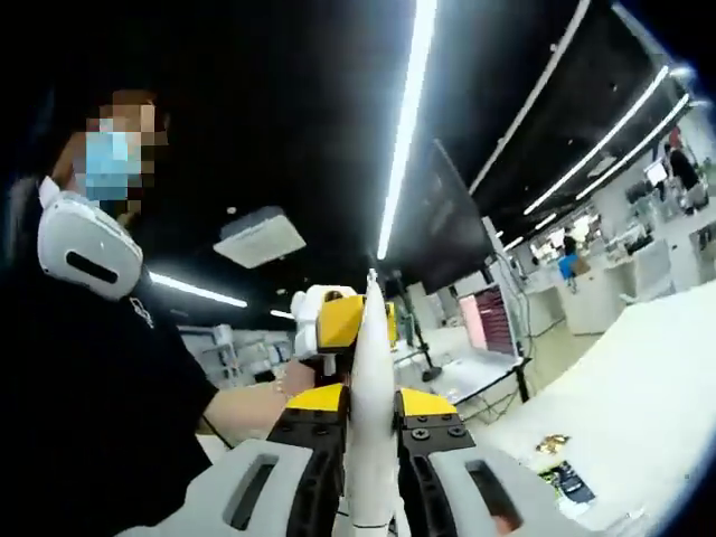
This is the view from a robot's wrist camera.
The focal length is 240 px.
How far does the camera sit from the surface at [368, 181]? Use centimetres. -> about 280.7 centimetres
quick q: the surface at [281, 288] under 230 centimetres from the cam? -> no
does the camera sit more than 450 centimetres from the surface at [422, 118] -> no
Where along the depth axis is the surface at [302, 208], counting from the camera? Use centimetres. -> about 285.9 centimetres
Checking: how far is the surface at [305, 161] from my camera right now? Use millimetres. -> about 2157 millimetres
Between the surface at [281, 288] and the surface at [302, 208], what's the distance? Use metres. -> about 2.729 metres
